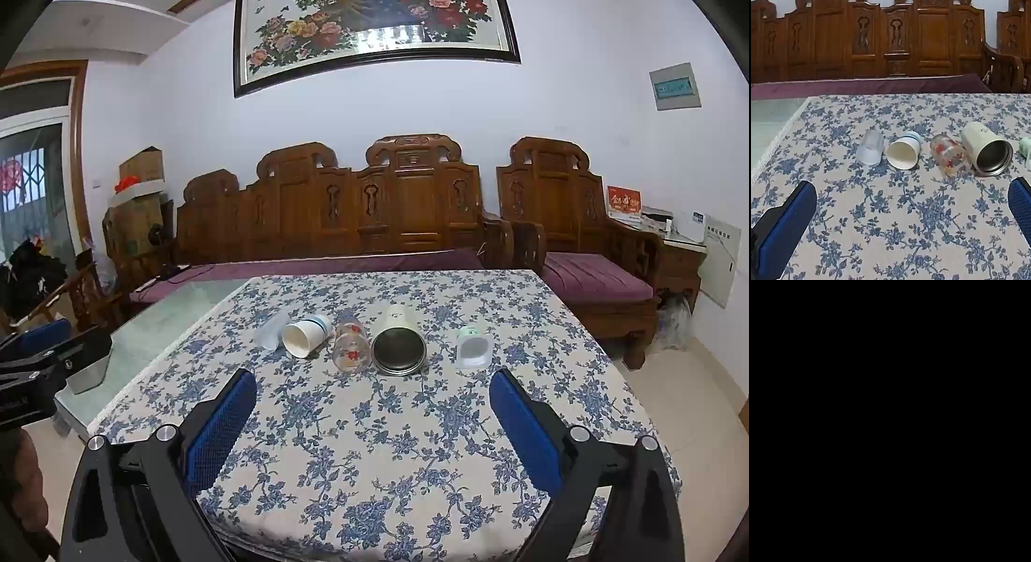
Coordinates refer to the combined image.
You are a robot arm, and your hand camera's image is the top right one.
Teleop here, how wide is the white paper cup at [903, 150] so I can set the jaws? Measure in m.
It measures about 0.087 m.

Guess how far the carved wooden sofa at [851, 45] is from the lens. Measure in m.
Around 1.519 m.

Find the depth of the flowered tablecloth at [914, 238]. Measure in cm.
Its depth is about 35.5 cm.

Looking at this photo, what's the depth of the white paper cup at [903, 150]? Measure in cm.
Looks like 51.9 cm.

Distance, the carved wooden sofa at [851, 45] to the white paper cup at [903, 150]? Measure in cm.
Straight line: 120.5 cm.

